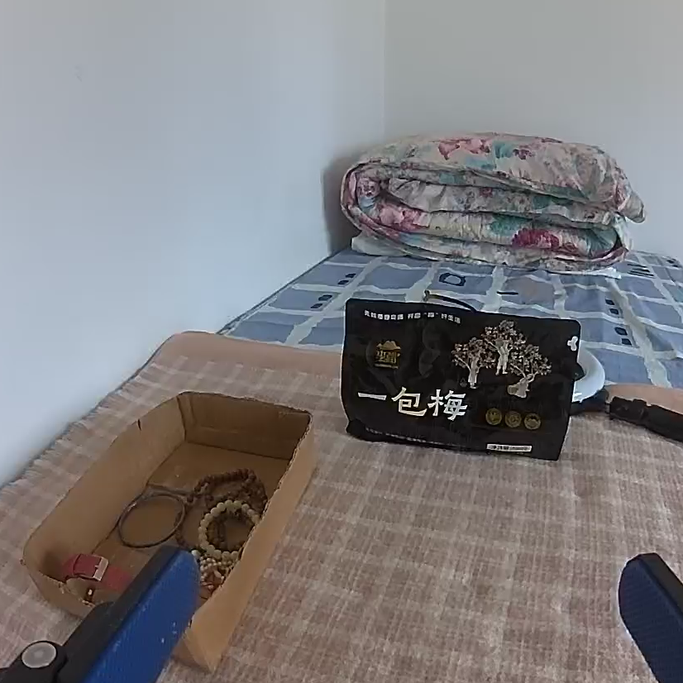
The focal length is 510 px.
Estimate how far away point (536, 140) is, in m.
1.12
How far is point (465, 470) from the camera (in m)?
0.51
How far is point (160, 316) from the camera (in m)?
0.70
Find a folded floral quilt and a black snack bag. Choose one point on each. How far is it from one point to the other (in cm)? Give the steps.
Folded floral quilt: at (490, 198), depth ≈ 115.1 cm
Black snack bag: at (457, 389), depth ≈ 51.2 cm
Offset in the image plane ≈ 50.3 cm
Depth offset = 115.1 − 51.2 = 63.9 cm
Straight-line distance = √(offset in the image plane² + depth offset²) = √(50.3² + 63.9²) = 81.3 cm
